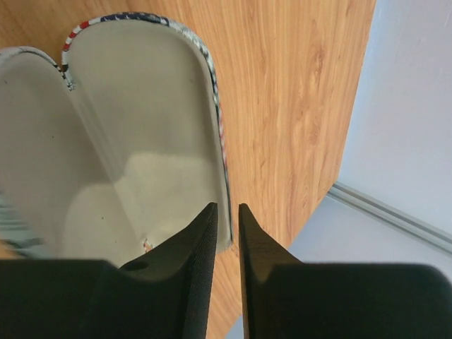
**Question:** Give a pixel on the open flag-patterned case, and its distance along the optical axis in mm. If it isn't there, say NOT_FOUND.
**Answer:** (119, 141), 138mm

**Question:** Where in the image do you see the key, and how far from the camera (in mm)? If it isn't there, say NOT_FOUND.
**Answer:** NOT_FOUND

